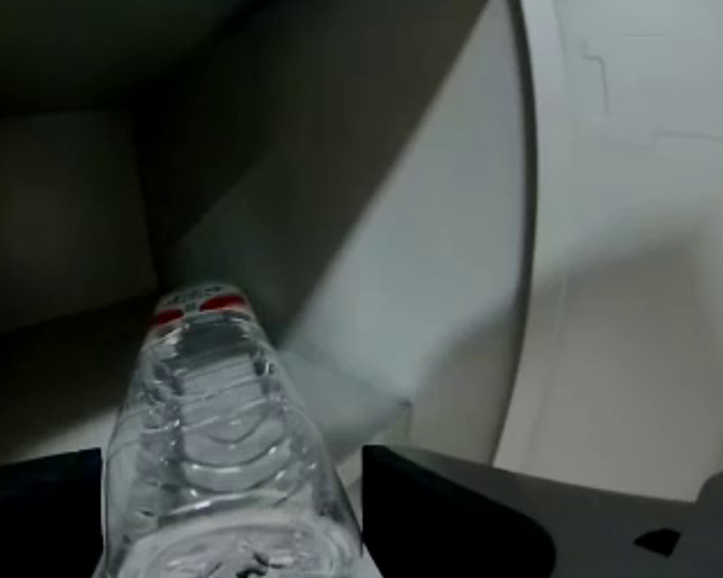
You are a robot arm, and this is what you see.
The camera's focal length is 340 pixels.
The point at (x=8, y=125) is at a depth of 212 mm.
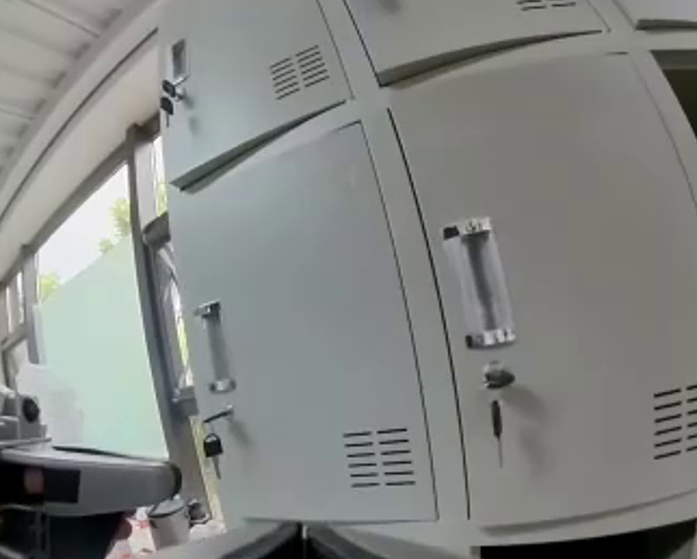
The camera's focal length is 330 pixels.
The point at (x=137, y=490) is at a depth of 118 mm.
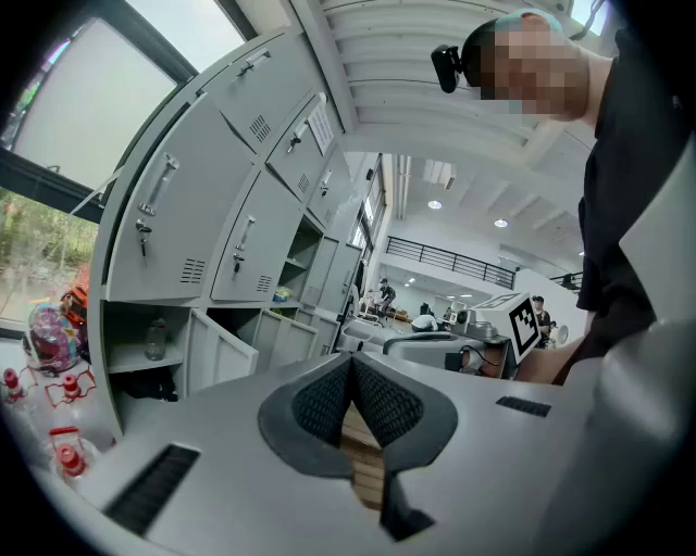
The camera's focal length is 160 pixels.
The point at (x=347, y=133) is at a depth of 1601 mm.
